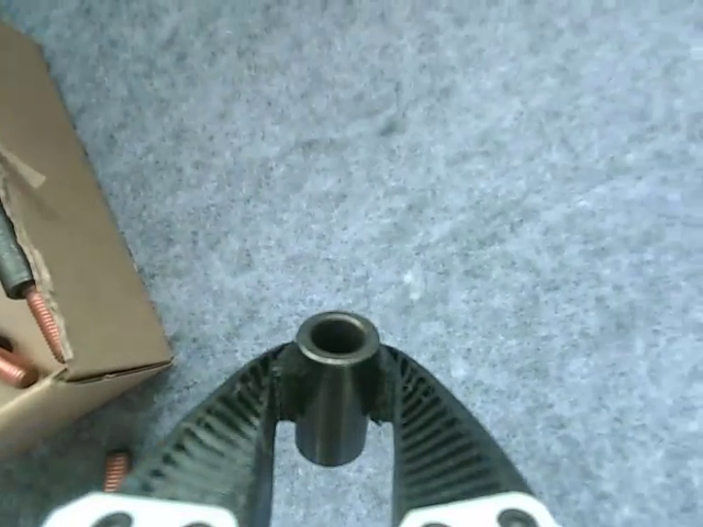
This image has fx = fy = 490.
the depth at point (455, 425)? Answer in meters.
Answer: Depth: 0.094 m.
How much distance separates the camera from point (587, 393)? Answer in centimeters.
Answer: The depth is 15.0 cm.
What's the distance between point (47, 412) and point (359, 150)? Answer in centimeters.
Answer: About 12.9 cm apart.
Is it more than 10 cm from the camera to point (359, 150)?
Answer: Yep
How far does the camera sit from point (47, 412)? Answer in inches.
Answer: I'd say 6.0 in.
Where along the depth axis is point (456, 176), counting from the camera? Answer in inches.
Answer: It's 6.5 in away.
